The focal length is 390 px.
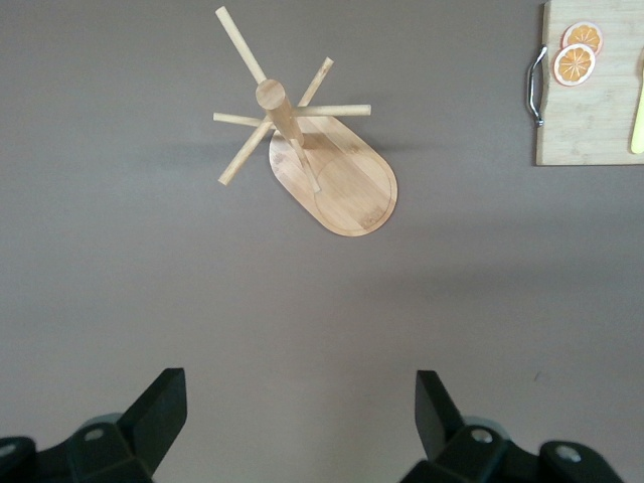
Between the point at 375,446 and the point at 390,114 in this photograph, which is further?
the point at 375,446

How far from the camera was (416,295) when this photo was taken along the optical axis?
0.636m

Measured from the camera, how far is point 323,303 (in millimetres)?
637

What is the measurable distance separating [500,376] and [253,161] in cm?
54.2

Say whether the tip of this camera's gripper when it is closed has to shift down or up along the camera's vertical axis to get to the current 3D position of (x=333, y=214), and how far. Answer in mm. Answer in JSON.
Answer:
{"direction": "up", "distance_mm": 110}

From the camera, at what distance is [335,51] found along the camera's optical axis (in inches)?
23.11

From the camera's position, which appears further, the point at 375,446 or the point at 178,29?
the point at 375,446

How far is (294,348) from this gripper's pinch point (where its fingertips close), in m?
0.496

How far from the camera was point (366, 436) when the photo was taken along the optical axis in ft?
2.193

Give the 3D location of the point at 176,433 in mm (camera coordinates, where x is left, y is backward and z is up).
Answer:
(55, -142, -69)

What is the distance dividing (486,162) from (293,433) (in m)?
0.550

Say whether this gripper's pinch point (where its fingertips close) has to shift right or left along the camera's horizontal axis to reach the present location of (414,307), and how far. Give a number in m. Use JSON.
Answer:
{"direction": "right", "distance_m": 0.156}

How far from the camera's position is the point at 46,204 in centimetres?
61.4

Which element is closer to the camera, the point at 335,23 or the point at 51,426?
the point at 335,23

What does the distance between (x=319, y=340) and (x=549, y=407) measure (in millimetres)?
412

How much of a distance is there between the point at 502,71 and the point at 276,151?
36.6 cm

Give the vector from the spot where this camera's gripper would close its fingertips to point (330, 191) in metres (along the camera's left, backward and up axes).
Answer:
(-0.019, -0.439, 0.146)

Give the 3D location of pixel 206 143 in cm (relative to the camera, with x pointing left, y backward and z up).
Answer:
(18.4, -60.4, 15.9)

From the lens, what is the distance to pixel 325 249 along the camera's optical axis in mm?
626

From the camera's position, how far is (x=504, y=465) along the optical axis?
9.9 cm

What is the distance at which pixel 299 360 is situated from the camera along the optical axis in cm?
65.0

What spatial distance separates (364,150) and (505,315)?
0.355 metres

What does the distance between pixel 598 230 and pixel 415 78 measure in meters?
0.382

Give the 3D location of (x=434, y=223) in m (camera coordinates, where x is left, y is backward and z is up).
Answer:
(-0.174, -0.621, 0.035)

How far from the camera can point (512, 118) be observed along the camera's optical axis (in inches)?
23.63
